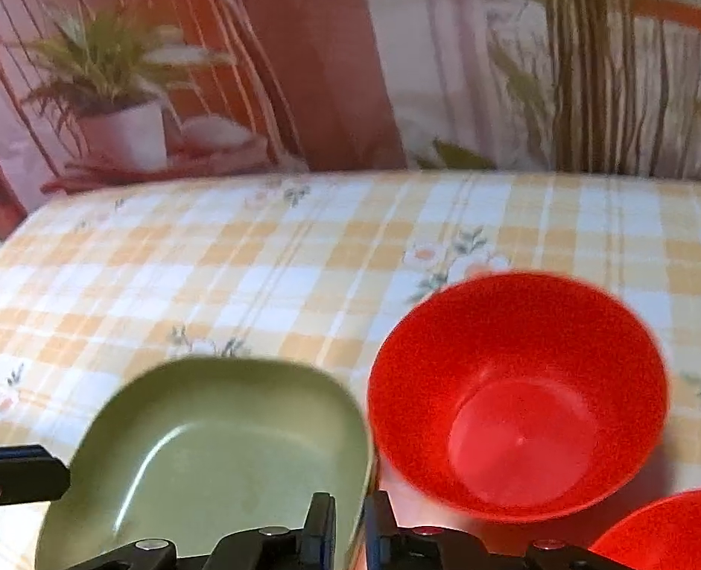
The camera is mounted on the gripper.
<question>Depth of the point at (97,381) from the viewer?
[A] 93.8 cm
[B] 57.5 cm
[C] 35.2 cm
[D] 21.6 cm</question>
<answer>[C]</answer>
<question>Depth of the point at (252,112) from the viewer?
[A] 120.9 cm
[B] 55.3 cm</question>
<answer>[B]</answer>
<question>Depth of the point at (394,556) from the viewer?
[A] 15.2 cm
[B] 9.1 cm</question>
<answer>[B]</answer>
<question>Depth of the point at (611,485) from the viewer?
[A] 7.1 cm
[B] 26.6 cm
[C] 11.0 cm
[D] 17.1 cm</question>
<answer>[D]</answer>
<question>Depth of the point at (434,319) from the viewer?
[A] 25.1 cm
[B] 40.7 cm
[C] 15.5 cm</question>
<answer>[A]</answer>
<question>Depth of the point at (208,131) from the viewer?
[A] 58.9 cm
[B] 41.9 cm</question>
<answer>[A]</answer>
